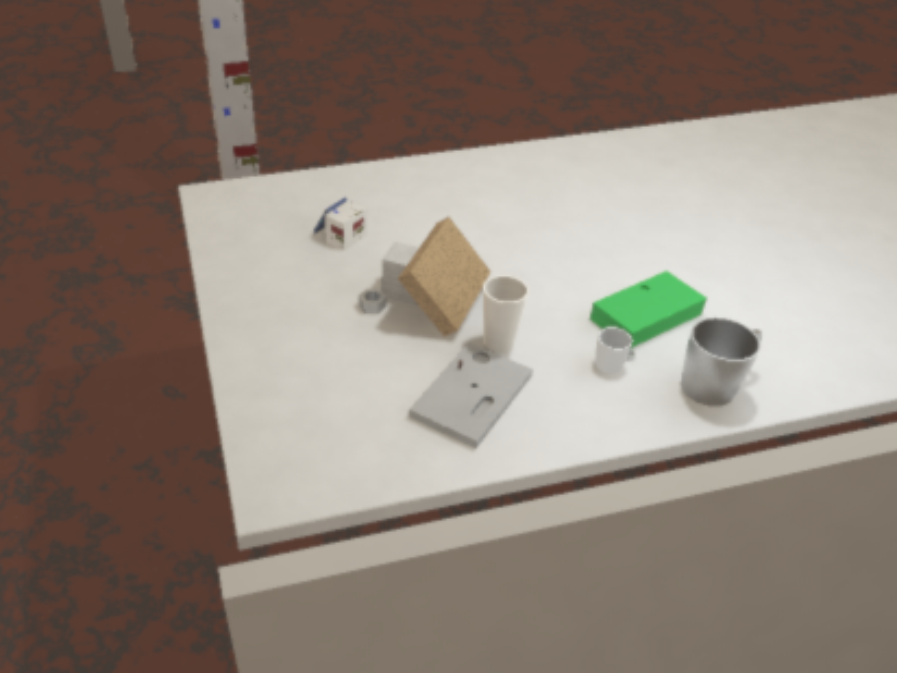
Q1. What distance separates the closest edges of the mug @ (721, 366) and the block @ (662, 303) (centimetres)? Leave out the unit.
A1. 7.8

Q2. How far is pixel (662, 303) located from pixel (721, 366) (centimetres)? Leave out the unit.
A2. 19.9

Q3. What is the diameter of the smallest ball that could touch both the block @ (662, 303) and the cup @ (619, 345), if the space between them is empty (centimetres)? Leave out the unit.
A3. 2.4

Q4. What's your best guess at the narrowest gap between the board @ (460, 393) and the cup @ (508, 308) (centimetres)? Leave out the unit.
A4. 1.4

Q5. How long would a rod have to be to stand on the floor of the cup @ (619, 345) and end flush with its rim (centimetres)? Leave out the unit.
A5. 4.7

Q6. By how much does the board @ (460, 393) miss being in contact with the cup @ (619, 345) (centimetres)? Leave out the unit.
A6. 9.7

